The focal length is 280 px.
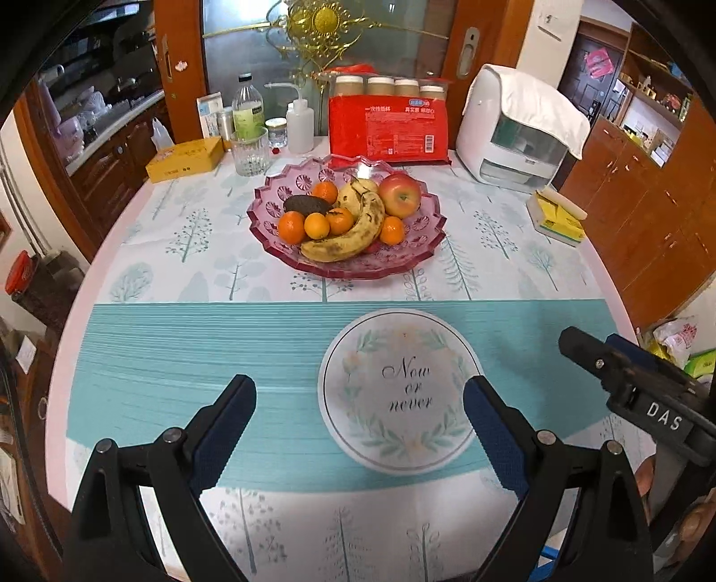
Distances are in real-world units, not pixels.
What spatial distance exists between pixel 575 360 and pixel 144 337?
17.89 inches

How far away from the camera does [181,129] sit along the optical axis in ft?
1.78

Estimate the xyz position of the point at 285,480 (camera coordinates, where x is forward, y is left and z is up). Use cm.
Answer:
(23.4, 7.3, -18.1)

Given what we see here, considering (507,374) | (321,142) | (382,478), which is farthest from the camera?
(321,142)

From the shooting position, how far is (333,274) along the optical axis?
11.46 inches

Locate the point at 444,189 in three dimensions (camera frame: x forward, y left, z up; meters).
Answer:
(0.528, -0.186, 0.243)

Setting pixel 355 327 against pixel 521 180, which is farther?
pixel 521 180

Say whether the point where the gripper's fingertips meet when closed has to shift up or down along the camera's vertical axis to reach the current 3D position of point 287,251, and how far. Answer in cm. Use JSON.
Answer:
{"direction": "up", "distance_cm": 10.1}

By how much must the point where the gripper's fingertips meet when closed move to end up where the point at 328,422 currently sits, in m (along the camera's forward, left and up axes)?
(0.142, 0.029, -0.092)

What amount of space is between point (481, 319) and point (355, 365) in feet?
0.63

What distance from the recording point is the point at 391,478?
0.804 feet

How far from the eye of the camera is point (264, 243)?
1.009 ft

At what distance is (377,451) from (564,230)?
0.58 meters

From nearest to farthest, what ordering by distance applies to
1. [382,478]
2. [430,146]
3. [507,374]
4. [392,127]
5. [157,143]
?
[382,478]
[507,374]
[392,127]
[430,146]
[157,143]

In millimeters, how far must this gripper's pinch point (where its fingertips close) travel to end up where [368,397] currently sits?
176

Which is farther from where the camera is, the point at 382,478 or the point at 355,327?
the point at 355,327

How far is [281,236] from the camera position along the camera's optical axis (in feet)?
1.12

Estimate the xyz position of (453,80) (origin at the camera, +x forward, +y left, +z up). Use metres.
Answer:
(0.491, -0.245, 0.562)

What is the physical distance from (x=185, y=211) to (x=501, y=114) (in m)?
0.65

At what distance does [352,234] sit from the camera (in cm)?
34.5

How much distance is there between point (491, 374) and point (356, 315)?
192 millimetres

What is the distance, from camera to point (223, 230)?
0.41m

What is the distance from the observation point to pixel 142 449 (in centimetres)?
5.8

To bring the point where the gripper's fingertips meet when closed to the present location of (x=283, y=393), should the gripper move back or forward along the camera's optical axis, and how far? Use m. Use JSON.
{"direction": "forward", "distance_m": 0.154}

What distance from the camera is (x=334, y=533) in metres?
0.21

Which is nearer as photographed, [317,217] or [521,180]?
[317,217]

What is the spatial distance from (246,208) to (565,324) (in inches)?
23.40
